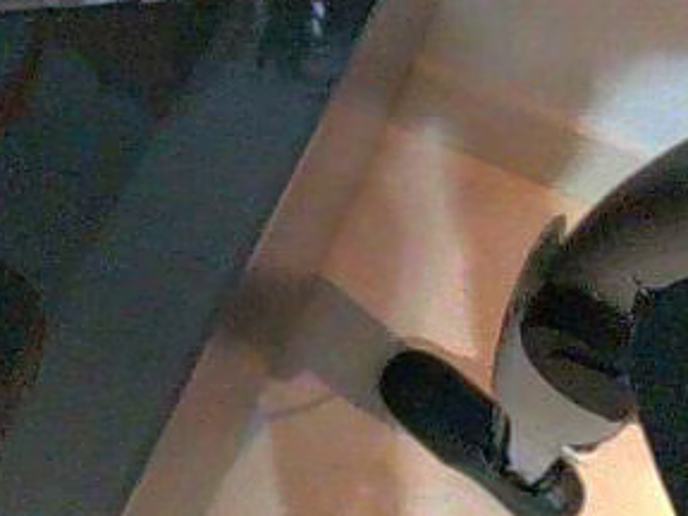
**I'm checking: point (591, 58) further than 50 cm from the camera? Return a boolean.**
True

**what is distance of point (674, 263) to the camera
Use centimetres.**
It's roughly 43.3 cm from the lens.

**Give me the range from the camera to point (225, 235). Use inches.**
It's about 9.7 in away.

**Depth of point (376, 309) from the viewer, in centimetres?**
I'd say 82.2 cm.

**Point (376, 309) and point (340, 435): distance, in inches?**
Roughly 4.3 in in a straight line.

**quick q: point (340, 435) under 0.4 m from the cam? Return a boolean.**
False

